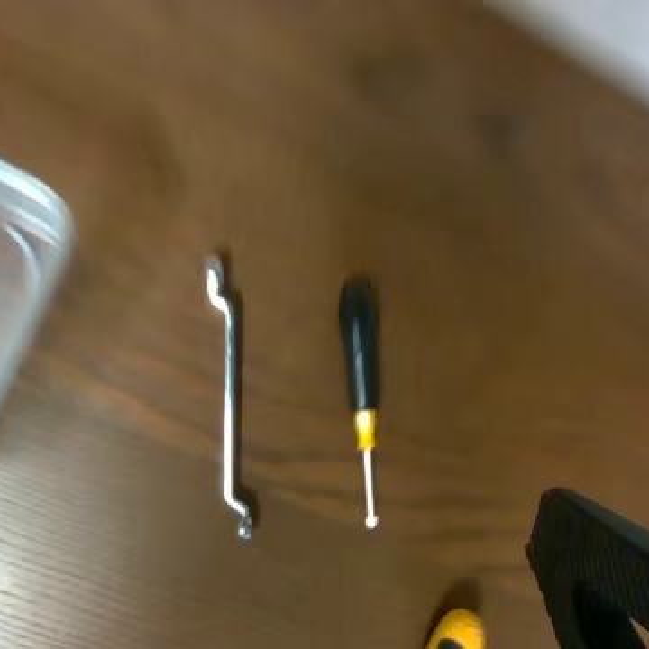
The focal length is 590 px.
1. If this shot were displayed unmirrored, unlike a selfie preview, is the yellow-and-black screwdriver at (357, 314) on the right or left of the chrome wrench at (213, 267)?
right
2. Which half of the photo should I crop off to keep the chrome wrench at (213, 267), left or right?
right
